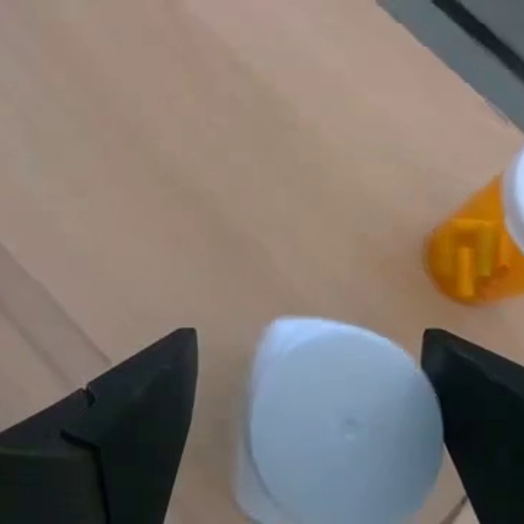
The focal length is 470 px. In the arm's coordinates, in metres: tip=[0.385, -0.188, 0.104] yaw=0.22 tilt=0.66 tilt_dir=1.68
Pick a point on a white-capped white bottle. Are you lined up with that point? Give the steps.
White-capped white bottle: pixel (341, 415)
Spot straight below the gripper: (317, 343)
Gap right in the picture: about 0.002 m
Gap up in the picture: about -0.016 m
Picture right, in the arm's axes = (cos(yaw), sin(yaw)) = (cos(0.22), sin(0.22)) = (0.976, 0.218)
Picture up, in the arm's axes = (-sin(yaw), cos(yaw)) = (-0.218, 0.976)
Move = gap right * picture right + gap up * picture up = 0.002 * (0.976, 0.218) + (-0.016) * (-0.218, 0.976) = (0.005, -0.015) m
Target = tip + move = (0.385, -0.188) + (0.005, -0.015) = (0.390, -0.203) m
Distance to move = sqrt(0.005^2 + (-0.015)^2) = 0.016 m
Lined up (within 0.02 m)? 0.016 < 0.02, so yes
